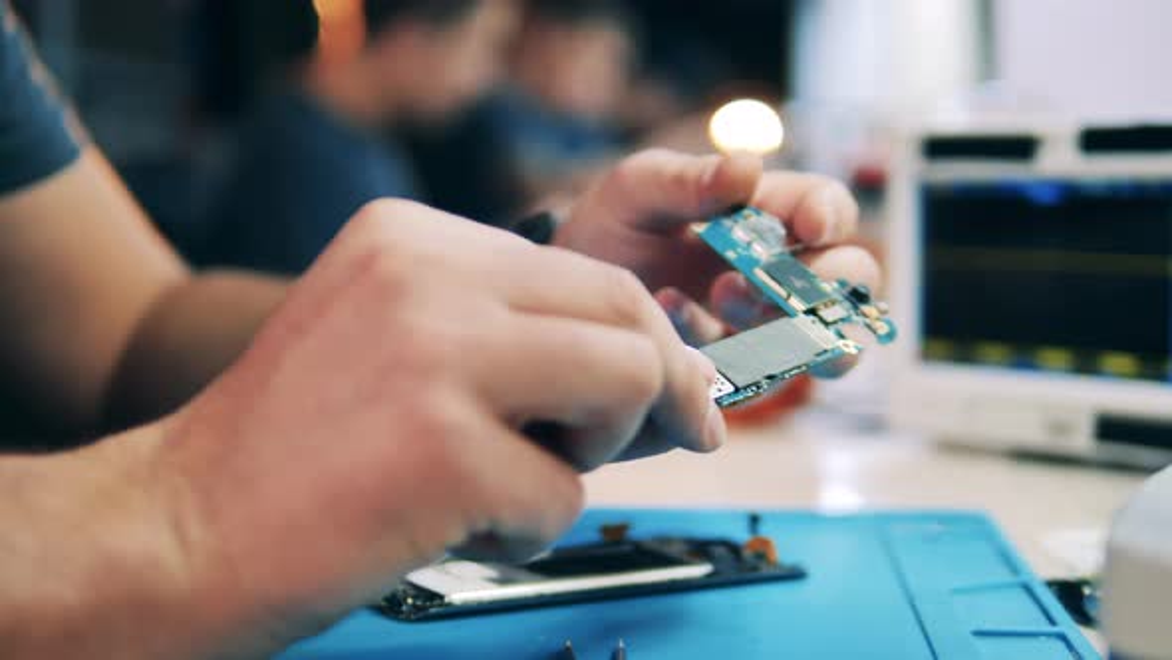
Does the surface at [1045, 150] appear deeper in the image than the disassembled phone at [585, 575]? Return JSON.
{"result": true}

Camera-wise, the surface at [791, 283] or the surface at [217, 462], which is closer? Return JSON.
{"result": "surface at [217, 462]"}

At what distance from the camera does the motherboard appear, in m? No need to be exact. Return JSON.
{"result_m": 0.49}

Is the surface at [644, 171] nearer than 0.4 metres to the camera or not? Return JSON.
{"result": false}

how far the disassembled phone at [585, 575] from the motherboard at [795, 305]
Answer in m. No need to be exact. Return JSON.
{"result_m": 0.11}

